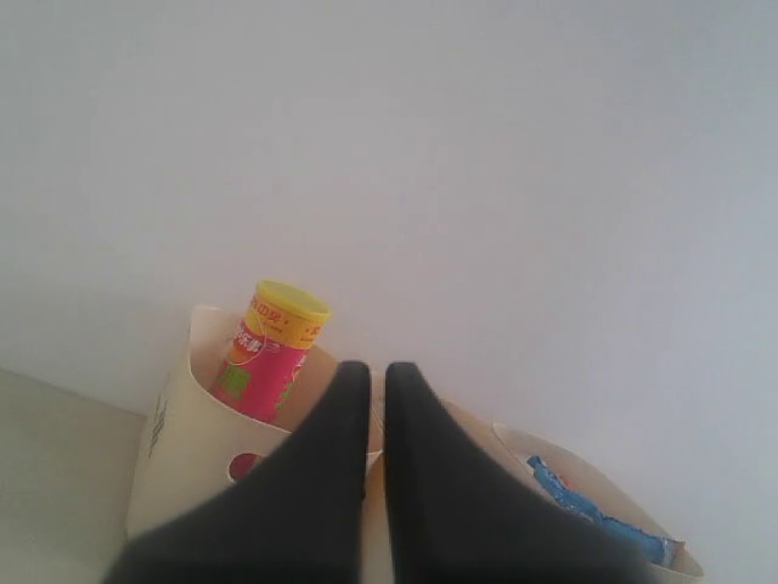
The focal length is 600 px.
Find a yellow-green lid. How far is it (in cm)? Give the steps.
Pixel: (287, 297)
Opposite edges: (259, 283), (328, 316)
Apparent size = √((328 - 259)² + (316 - 283)²) = 76 px
Physical size ≈ 6.3 cm
Distance from the camera = focal length × physical size / apparent size = 600 × 6.3 / 76 = 49.7 cm
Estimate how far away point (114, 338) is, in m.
0.630
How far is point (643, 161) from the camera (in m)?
0.657
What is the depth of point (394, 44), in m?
0.575
